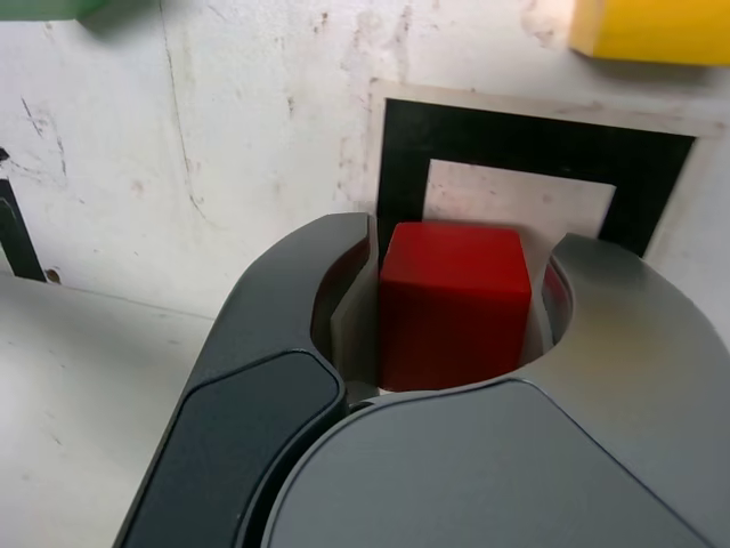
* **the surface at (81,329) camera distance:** 243mm.
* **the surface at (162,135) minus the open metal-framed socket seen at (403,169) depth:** No open metal-framed socket in view.
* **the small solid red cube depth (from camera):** 112mm.
